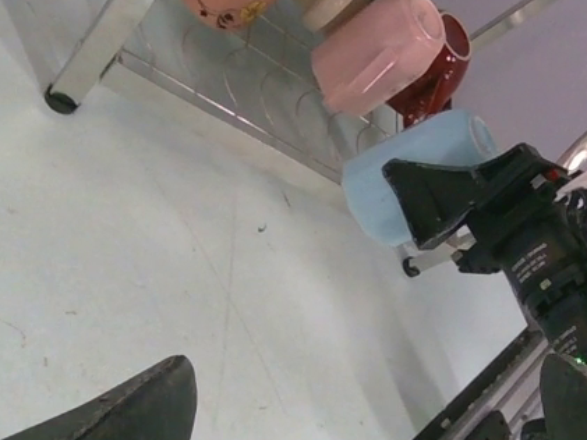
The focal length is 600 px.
1. Sorting by position in the frame with the lowest in the image listed first, which of the light blue cup or the mug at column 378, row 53 comes first?
the light blue cup
2. Does a band rising from the image's bottom edge touch the light blue cup before it touches the mug?
yes
3. Which side should I shove the light blue cup from, left or right, so it slides out of the frame across the closer side edge?
left
